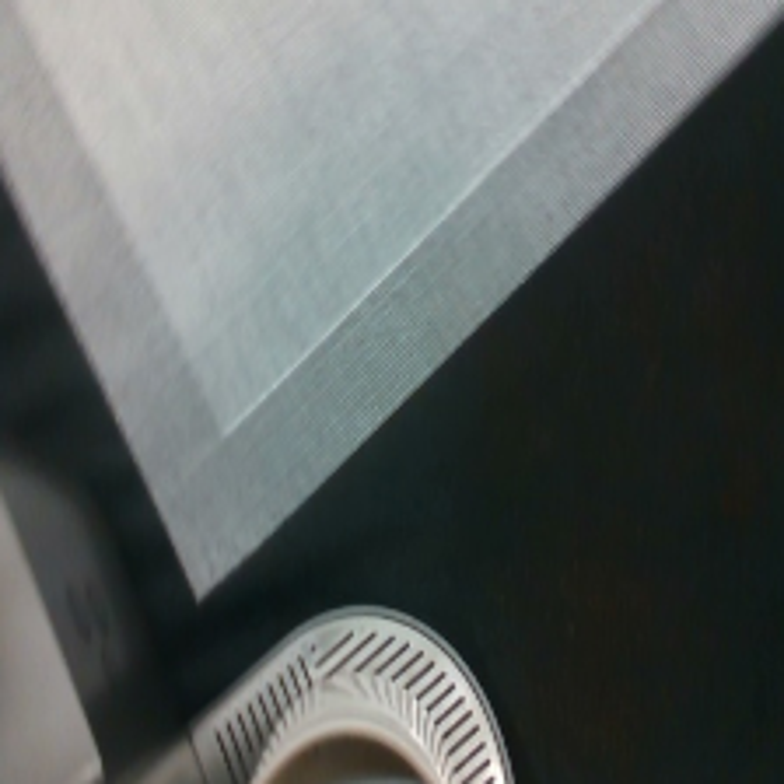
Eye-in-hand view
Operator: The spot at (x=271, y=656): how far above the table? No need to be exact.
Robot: It's 2 cm up.
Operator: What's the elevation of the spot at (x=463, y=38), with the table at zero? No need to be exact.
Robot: Its height is 0 cm.
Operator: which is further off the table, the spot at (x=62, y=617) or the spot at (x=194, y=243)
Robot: The spot at (x=62, y=617) is higher.
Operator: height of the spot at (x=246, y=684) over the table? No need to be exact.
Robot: It's 2 cm up.
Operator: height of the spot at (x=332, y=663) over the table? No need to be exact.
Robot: It's 2 cm up.
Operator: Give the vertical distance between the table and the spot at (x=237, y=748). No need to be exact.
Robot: Its height is 2 cm.
